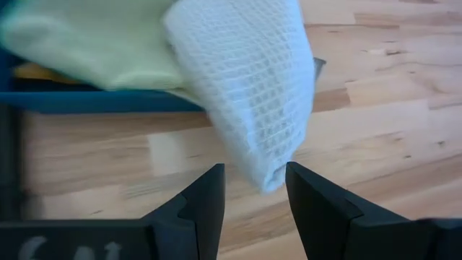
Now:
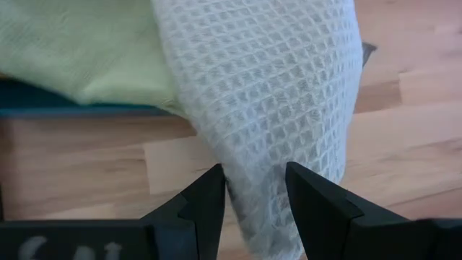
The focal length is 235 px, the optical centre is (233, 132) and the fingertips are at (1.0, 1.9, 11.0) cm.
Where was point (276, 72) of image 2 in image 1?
[259, 71]
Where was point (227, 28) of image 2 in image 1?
[220, 38]
